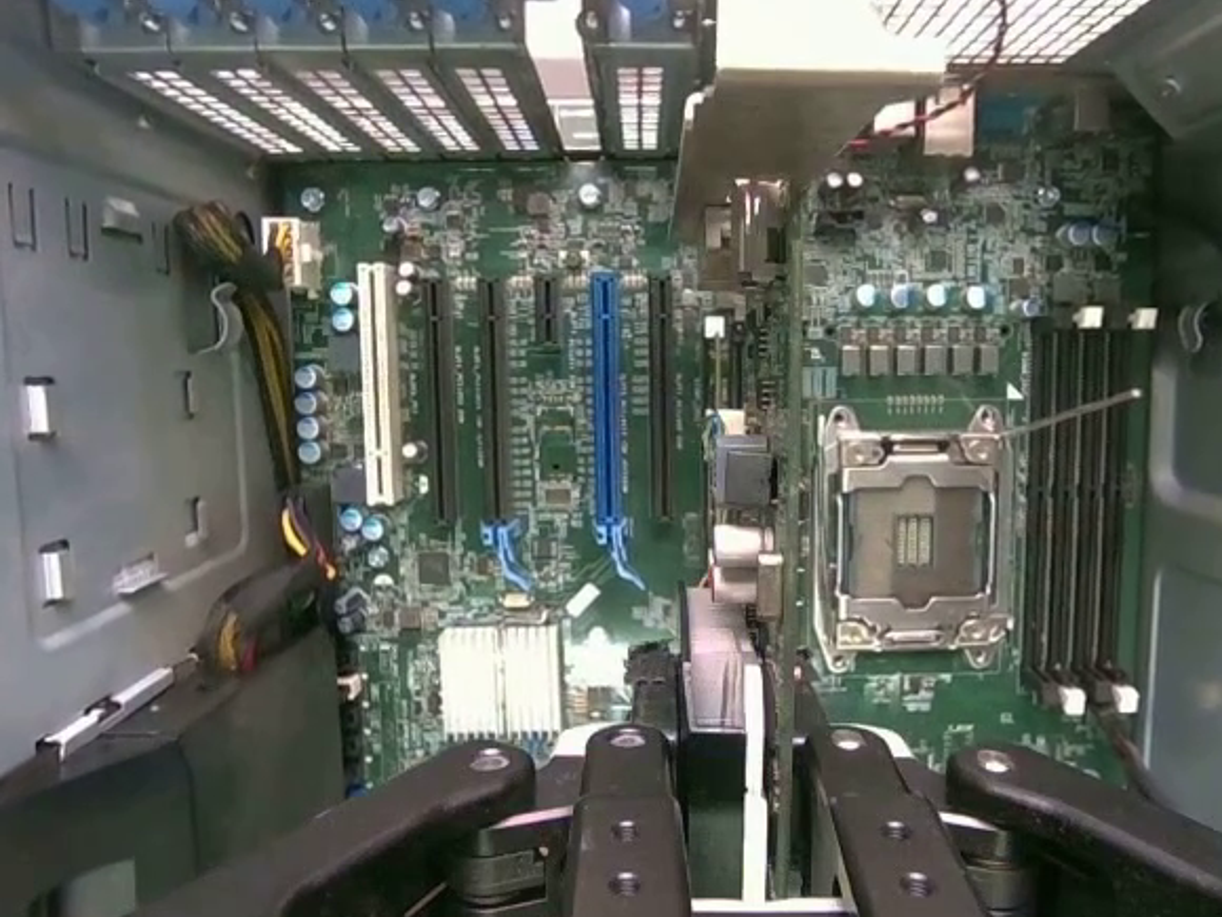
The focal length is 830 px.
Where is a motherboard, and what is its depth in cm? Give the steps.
Location: (550, 395)
Edges: (298, 450), (1142, 435)
Span in the image = √((1142 - 298)² + (450 - 435)²) = 844 px
True span ≈ 31.7 cm
Depth = focal length × true span / span in the image = 830 × 31.7 / 844 = 31.2 cm
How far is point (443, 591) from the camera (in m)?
0.313
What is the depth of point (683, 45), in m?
0.197
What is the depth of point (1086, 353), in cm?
31.1
